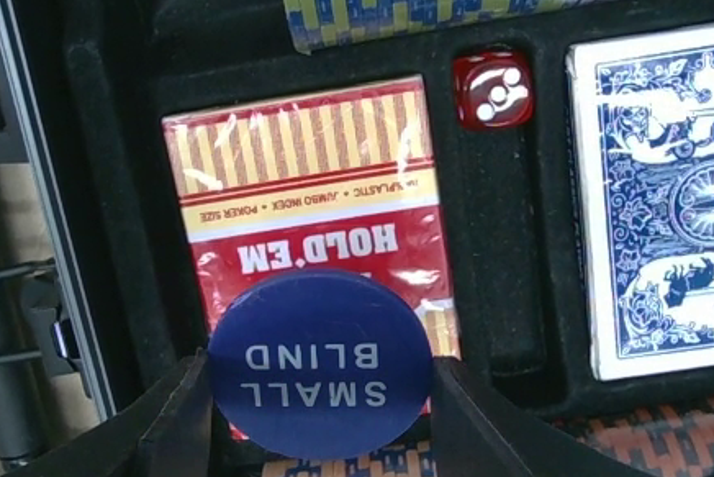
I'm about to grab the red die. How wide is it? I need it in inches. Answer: 0.7 in
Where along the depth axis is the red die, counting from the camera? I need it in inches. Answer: 6.9 in
